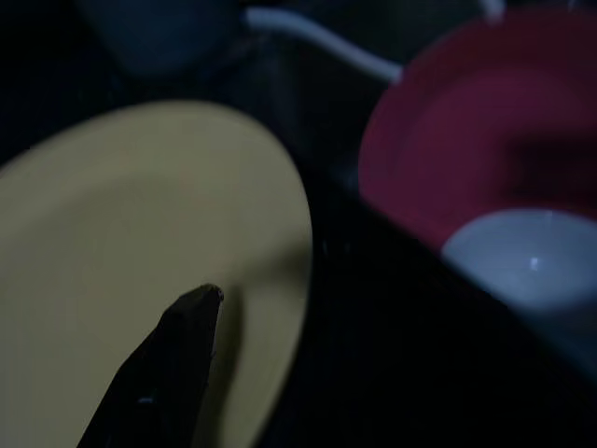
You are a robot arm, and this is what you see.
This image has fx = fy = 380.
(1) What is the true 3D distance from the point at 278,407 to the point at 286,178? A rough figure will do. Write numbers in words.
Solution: six centimetres
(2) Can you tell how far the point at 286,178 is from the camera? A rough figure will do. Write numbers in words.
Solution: eleven centimetres
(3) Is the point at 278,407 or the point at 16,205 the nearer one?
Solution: the point at 278,407
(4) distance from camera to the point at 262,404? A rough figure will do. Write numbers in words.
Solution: eight centimetres
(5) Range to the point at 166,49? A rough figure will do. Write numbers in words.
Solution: twenty-six centimetres
